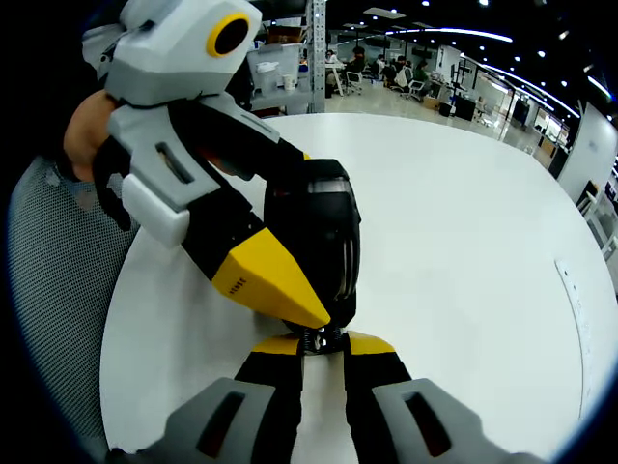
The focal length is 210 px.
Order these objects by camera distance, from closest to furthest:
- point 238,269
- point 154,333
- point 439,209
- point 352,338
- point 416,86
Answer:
point 238,269 → point 352,338 → point 154,333 → point 439,209 → point 416,86

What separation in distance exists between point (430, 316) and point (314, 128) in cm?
34.3

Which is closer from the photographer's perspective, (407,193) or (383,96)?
(407,193)

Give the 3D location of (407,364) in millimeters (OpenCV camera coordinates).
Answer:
(60, 84, 106)

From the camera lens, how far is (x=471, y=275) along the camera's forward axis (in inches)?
5.71

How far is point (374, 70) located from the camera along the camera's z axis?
12.409 ft

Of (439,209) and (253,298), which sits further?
(439,209)

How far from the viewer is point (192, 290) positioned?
0.466 feet

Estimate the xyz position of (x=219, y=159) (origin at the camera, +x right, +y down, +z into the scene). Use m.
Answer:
(-0.065, -0.053, 0.122)

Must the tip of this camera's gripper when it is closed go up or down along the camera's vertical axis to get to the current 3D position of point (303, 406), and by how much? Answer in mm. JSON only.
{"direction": "down", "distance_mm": 40}

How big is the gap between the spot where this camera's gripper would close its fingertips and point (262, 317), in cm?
4.2

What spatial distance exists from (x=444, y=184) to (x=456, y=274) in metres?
0.141

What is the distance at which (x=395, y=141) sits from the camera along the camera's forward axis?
12.01 inches

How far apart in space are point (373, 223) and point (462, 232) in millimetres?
102

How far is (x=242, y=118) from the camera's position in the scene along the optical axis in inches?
4.58

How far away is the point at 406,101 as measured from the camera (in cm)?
325.8

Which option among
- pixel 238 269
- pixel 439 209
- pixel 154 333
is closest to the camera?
pixel 238 269

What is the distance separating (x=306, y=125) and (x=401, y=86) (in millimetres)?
4910

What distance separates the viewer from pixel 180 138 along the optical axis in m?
0.072

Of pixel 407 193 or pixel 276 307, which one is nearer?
pixel 276 307

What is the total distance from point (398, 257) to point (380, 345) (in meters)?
0.091

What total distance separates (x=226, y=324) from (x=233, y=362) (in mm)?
28

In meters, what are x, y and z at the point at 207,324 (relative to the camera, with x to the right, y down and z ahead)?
(-0.079, 0.063, 0.125)

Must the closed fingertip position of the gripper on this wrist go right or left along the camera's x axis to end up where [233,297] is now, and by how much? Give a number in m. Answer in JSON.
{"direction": "left", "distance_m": 0.039}

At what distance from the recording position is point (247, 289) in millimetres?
75

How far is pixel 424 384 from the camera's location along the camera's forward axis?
0.051 meters

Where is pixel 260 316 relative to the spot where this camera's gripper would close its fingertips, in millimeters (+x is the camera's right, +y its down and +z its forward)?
(-42, -7, 6)
